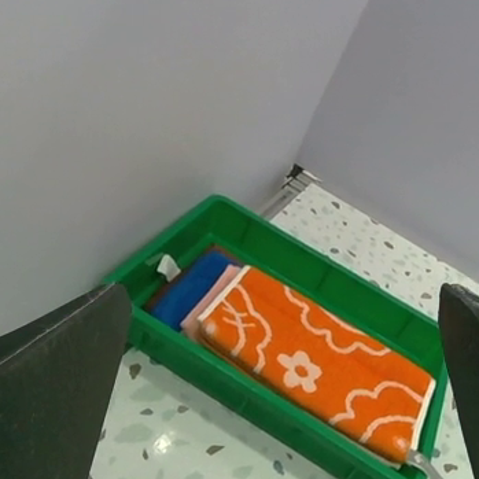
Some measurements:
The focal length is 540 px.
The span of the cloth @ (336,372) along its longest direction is two hundred forty-five millimetres.
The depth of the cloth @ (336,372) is five hundred fifty-three millimetres.
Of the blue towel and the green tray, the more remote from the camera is the green tray.
